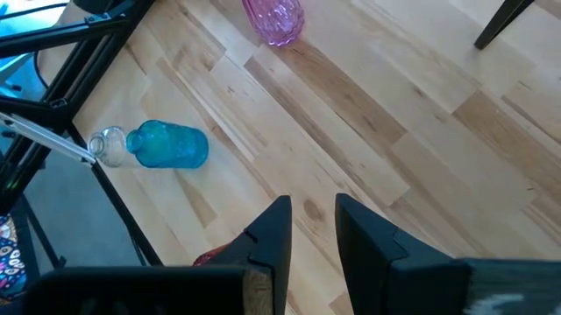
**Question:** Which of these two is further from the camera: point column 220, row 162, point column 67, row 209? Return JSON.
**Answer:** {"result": "point column 67, row 209"}

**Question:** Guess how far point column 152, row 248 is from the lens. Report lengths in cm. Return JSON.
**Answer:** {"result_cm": 46.5}

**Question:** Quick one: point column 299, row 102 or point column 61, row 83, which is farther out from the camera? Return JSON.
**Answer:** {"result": "point column 61, row 83"}

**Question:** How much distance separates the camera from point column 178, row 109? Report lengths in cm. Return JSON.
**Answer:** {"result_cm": 45.7}

